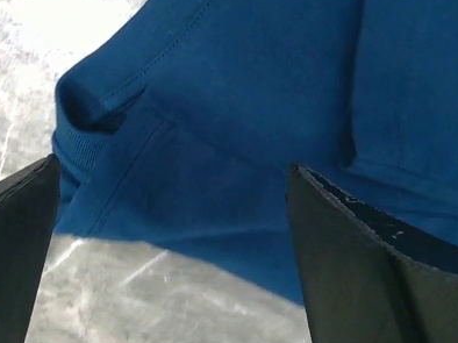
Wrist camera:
Prompt: How far is the cloth at [369, 37] beyond where the jaws currently end, along the gripper axis?
Response: Approx. 0.049 meters.

Prompt: For alignment with the cloth at [369, 37], would you move the gripper left or right?
Response: Right.

